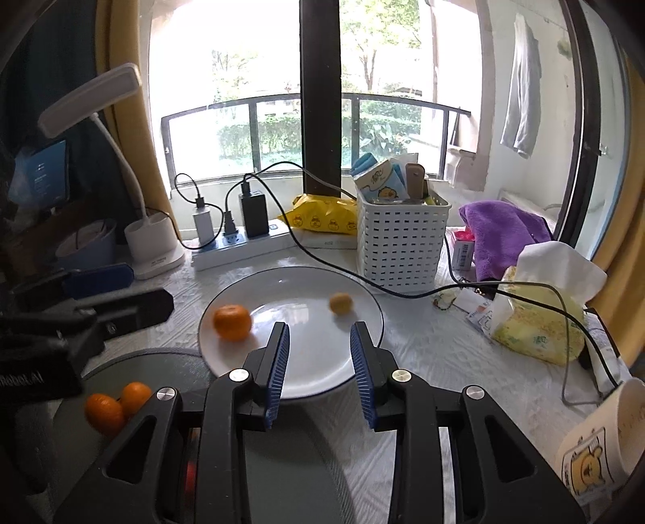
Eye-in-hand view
(1) What is the depth value of the power strip @ (x=242, y=252) (centimeters)? Answer in JSON.
Solution: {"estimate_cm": 37.1}
(2) What is the depth value of the surface at (x=430, y=153) (centimeters)? Answer in JSON.
Solution: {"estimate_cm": 179.9}
(3) What is the depth value of the mandarin @ (x=232, y=321) (centimeters)? Answer in JSON.
Solution: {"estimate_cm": 21.6}
(4) What is the depth value of the purple cloth @ (x=500, y=238) (centimeters)? Answer in JSON.
Solution: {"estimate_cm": 28.7}
(5) What is the depth value of the white slotted basket @ (x=401, y=246) (centimeters)? Answer in JSON.
Solution: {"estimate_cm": 26.0}
(6) What is the depth value of the small yellow-brown fruit @ (x=341, y=302) (centimeters)? Answer in JSON.
Solution: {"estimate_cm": 25.9}
(7) Compute the depth of the white plate @ (x=319, y=375) in camera coordinates. Report lengths in centimeters. Answer in JSON.
Solution: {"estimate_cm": 19.8}
